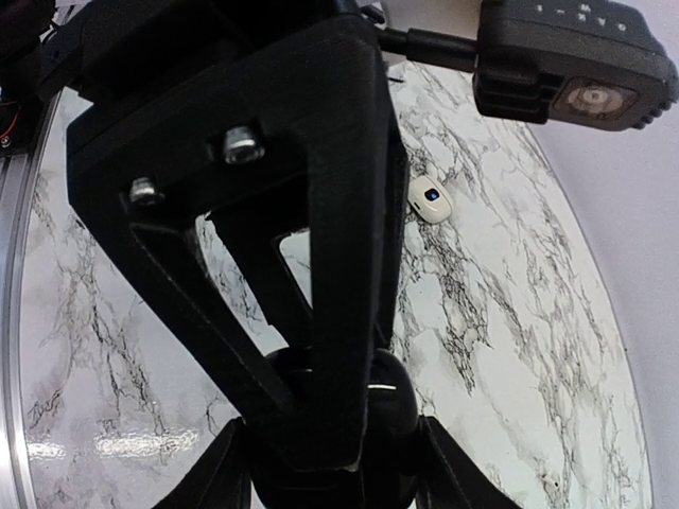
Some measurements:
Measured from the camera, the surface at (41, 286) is 23.5 centimeters away.
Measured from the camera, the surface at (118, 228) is 6.2 centimeters away.
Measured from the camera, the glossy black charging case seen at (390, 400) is 7.9 centimeters away.
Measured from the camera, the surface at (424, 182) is 37.6 centimeters away.
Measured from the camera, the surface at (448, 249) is 37.5 centimeters away.
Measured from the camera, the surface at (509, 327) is 35.8 centimeters away.
